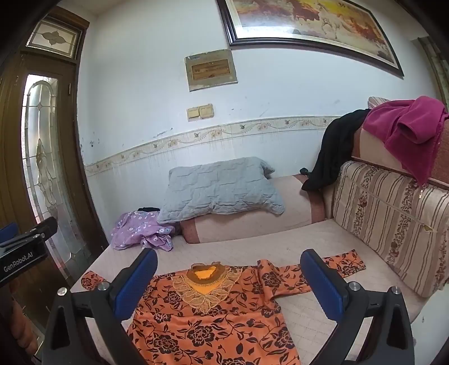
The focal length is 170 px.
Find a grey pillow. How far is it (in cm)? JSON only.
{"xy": [229, 186], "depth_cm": 85.2}
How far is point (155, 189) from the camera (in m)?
1.174
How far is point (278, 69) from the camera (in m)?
0.899
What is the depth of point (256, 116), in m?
1.014
